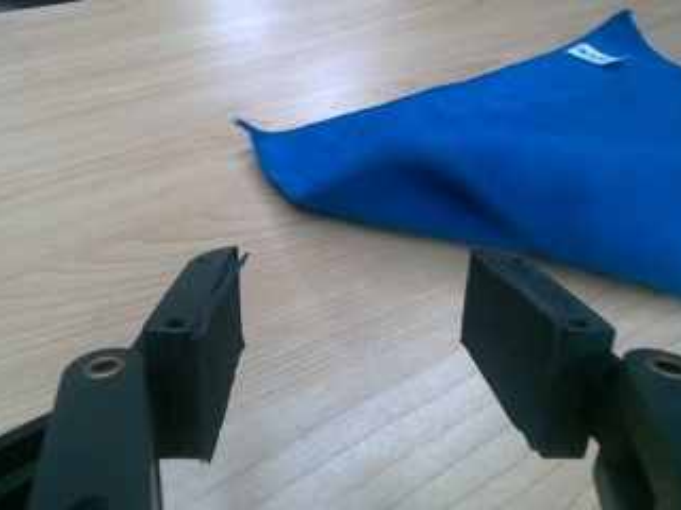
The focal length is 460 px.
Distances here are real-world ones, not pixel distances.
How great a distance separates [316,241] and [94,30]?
0.225 m

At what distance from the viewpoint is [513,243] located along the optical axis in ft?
0.663

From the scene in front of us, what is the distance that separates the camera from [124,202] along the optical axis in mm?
197

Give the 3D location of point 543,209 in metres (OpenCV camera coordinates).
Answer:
(0.084, -0.019, 0.199)

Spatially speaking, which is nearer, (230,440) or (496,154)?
(230,440)

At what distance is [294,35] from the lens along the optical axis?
0.310 meters

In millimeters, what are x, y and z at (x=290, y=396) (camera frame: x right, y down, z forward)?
(-17, 47, 152)

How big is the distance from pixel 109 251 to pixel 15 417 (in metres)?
0.069

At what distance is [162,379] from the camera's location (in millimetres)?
69

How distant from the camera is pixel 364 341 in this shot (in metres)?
0.169

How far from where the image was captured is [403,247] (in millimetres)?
200

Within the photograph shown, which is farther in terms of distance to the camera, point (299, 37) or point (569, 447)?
point (299, 37)

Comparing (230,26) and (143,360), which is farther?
(230,26)

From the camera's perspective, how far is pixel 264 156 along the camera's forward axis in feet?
0.724

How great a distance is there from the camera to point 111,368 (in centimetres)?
6.6

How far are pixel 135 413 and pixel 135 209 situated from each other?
0.159m

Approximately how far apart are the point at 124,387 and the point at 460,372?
0.129m

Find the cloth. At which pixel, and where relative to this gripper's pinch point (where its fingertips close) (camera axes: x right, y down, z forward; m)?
(543, 160), offset (0.084, -0.047, 0.087)
